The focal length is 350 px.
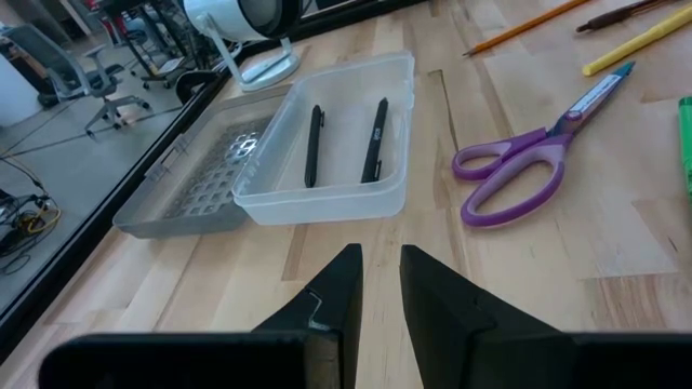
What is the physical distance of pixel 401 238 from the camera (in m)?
0.241

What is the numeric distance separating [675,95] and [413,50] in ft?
0.944

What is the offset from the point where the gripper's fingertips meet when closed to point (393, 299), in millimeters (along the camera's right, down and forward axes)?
(16, 42, 99)

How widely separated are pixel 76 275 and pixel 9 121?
5.601 metres

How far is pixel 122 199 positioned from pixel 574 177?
43.2cm

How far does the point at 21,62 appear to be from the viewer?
13.776 ft

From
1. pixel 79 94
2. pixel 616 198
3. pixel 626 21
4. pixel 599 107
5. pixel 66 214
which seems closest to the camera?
pixel 616 198

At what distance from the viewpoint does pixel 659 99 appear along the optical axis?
0.256 metres

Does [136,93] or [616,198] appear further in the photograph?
[136,93]

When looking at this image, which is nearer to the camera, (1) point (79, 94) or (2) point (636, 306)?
(2) point (636, 306)

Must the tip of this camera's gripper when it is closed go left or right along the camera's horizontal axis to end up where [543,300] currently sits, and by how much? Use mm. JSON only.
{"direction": "right", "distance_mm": 91}

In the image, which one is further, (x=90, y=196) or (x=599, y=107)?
(x=90, y=196)

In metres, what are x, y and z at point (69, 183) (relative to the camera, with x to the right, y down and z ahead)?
(-2.419, -0.130, 2.999)

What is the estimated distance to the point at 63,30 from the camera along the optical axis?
11.604 ft

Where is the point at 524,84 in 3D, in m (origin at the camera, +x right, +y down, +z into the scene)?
(0.164, -0.106, 0.324)

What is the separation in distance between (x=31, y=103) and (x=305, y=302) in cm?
593.6

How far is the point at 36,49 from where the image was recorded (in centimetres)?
336.5

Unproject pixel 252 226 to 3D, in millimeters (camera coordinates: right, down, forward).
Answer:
(-83, 24, 302)

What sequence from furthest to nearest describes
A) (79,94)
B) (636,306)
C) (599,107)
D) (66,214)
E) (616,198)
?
(79,94), (66,214), (599,107), (616,198), (636,306)

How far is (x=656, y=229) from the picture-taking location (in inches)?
7.39

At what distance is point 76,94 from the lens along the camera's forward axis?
350.7cm

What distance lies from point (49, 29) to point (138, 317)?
4609 millimetres

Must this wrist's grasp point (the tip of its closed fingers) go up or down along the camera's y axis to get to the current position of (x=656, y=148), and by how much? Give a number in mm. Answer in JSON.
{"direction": "up", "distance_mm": 51}

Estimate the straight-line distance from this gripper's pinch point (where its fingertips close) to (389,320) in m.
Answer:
0.105

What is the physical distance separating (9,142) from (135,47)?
197.9 cm

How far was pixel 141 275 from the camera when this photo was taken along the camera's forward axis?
0.995 feet

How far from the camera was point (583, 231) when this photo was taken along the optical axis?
20.0 centimetres
